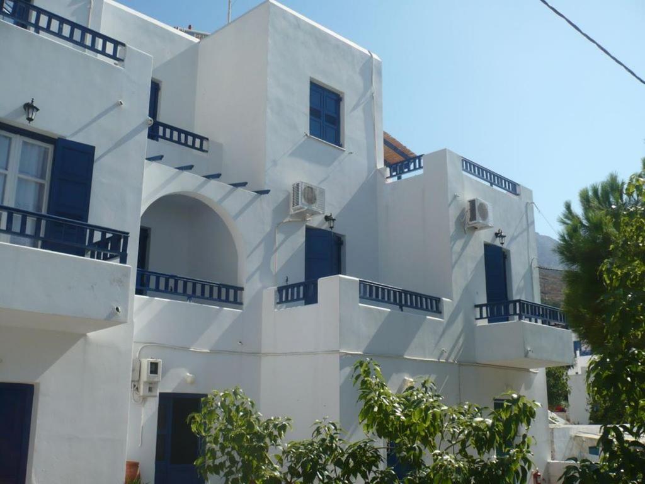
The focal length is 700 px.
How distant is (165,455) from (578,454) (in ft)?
39.5

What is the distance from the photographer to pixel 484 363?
14.9 m

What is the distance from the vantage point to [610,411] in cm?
510

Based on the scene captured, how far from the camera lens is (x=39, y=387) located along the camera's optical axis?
8984 mm

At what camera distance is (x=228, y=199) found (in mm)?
12867

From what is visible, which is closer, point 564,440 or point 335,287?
point 335,287

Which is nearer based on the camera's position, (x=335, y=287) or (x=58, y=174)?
(x=58, y=174)

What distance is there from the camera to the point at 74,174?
966 cm

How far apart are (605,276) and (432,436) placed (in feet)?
6.78

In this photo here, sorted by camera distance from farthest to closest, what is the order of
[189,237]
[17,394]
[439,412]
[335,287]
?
[189,237], [335,287], [17,394], [439,412]

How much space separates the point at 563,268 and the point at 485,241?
2768 mm

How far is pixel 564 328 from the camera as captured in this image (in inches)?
653

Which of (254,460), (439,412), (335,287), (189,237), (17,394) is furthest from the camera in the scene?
(189,237)

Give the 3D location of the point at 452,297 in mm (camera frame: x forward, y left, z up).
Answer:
(14734, -2746, -1163)

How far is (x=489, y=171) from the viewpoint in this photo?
17.4 meters

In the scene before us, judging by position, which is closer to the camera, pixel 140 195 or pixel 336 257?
pixel 140 195

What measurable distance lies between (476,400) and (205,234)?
6.61 metres

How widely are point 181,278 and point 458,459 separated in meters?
7.33

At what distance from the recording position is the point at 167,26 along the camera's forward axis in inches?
611

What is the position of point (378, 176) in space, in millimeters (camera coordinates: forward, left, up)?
(16672, -1332, 1557)

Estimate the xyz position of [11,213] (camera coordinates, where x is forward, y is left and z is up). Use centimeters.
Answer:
(859, 383, 35)

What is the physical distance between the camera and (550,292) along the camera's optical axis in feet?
127

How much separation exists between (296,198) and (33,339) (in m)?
6.14
